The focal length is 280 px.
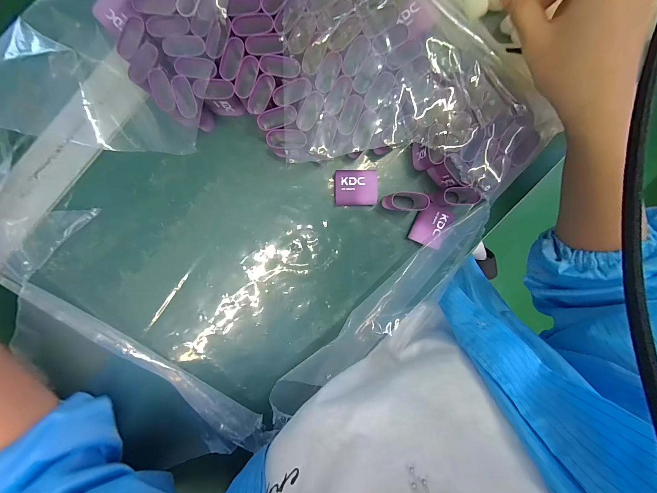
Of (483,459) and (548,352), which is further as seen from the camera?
(548,352)

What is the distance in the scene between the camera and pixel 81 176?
0.280m

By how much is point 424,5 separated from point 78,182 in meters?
0.373

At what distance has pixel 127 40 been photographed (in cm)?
23.0

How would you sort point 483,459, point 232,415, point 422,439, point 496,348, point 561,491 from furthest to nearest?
point 232,415 → point 496,348 → point 422,439 → point 483,459 → point 561,491

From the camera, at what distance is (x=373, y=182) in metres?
0.275

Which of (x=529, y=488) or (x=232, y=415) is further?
(x=232, y=415)

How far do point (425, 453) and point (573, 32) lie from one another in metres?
0.295

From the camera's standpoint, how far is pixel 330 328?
30.4 centimetres

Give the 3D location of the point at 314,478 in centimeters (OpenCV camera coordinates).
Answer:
(-0.9, 15.5, 18.7)

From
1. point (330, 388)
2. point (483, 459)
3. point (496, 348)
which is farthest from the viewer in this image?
point (330, 388)

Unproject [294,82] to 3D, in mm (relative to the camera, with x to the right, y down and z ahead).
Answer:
(-29, -139, 238)

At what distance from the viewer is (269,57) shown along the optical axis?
235 millimetres

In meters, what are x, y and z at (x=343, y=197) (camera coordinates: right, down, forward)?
(0.015, -0.049, 0.278)

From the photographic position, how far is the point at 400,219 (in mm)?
301

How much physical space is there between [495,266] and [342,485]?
0.794m

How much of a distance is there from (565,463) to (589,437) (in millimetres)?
22

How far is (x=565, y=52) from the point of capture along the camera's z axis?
0.638 ft

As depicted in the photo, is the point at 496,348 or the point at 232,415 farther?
the point at 232,415

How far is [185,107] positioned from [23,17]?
5.91 inches

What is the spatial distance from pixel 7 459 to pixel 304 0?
445 millimetres

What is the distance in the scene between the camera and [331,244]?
0.308 meters

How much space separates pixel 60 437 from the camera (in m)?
0.247
